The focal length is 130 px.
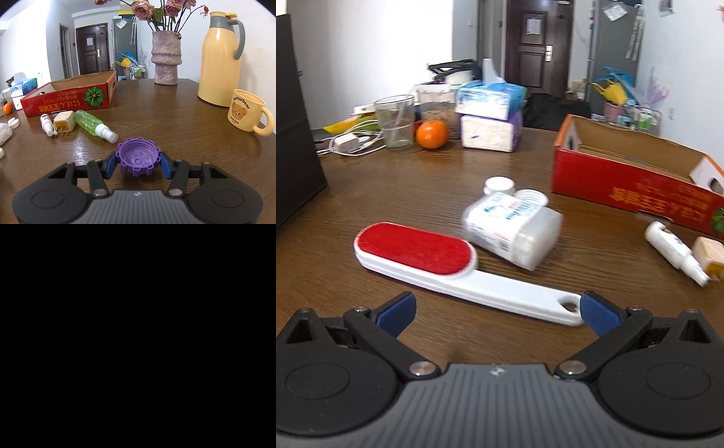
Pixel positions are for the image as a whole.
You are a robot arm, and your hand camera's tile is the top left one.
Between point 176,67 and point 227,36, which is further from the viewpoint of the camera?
point 176,67

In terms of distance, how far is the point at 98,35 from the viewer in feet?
11.857

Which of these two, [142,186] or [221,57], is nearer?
[142,186]

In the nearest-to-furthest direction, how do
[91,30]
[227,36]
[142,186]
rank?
[142,186] < [227,36] < [91,30]

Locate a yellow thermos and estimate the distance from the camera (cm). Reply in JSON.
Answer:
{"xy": [220, 68], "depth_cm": 29.3}

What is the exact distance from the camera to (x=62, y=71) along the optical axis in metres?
2.861

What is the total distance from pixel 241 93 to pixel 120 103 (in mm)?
349

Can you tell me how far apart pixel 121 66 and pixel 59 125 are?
2.889 m

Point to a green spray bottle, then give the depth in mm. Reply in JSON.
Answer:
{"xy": [93, 126], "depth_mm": 224}

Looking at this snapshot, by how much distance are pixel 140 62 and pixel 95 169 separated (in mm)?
2612

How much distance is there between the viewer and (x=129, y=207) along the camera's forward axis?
4.6 cm

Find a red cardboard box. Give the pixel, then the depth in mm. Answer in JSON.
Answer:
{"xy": [72, 98], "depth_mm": 317}

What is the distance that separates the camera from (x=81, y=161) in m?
0.184

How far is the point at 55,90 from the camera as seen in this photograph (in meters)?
0.509

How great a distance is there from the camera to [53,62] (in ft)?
7.476

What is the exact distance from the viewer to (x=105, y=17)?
3240mm

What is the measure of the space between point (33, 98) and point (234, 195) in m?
0.467

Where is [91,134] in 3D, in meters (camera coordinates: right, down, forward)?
(-0.090, 0.019, 0.236)

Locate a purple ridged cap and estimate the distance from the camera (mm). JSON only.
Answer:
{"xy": [138, 159], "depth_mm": 141}

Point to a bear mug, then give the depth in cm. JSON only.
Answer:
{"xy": [248, 112], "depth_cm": 20.8}

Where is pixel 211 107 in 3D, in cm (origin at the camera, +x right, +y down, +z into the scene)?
(21.7, -5.0, 33.7)

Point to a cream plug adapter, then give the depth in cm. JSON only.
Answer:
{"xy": [64, 123], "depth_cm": 24.0}

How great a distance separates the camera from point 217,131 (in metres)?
0.238
